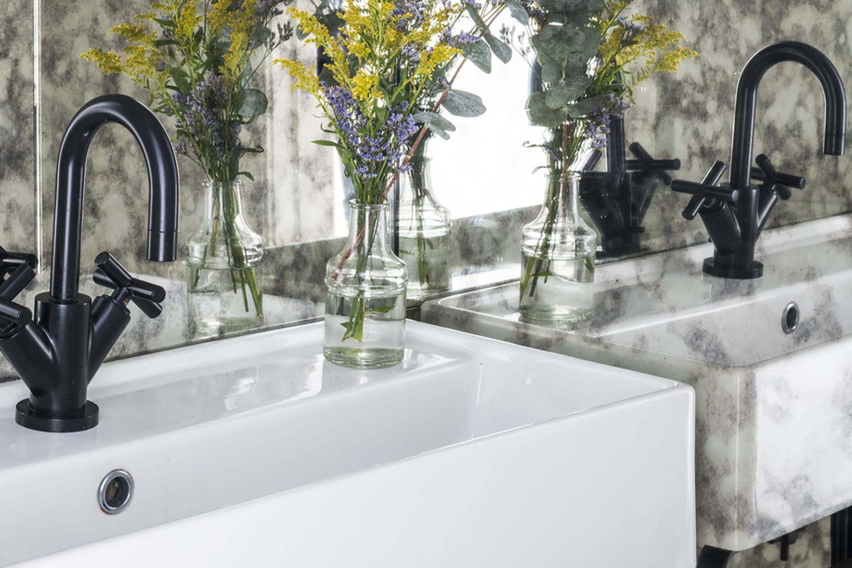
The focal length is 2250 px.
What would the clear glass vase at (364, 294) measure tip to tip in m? 0.12
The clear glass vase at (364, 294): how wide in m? 0.06
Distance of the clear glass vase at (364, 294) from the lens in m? 1.70
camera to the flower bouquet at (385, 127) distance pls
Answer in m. 1.72
